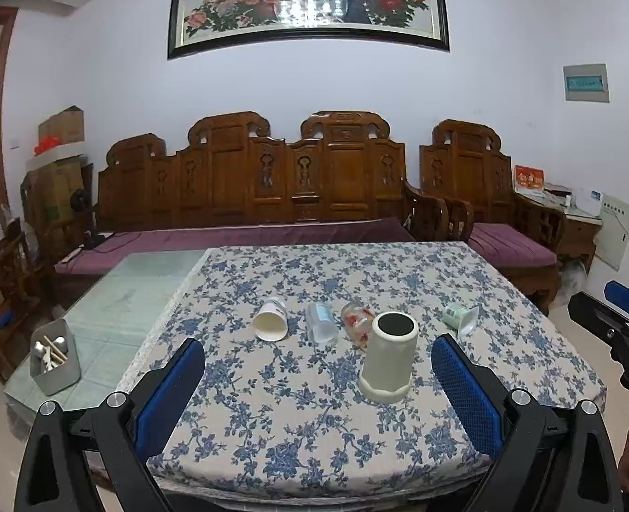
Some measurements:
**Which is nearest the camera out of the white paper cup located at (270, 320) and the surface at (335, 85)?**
the white paper cup located at (270, 320)

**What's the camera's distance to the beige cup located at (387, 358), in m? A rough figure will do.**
0.37 m

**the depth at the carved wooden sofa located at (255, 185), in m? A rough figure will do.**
1.61 m

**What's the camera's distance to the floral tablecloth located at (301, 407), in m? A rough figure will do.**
0.41 m

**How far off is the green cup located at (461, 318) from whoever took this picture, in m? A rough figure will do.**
0.52 m

